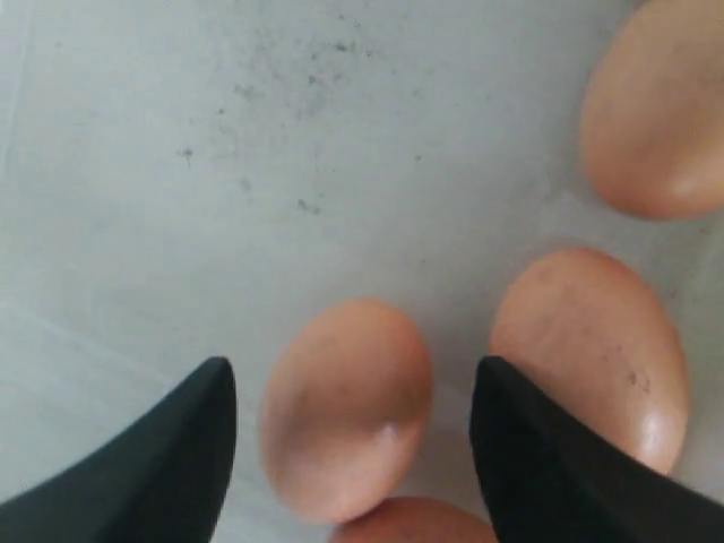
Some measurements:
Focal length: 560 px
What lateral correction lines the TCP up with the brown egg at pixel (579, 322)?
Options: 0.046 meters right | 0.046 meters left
0.046 meters right

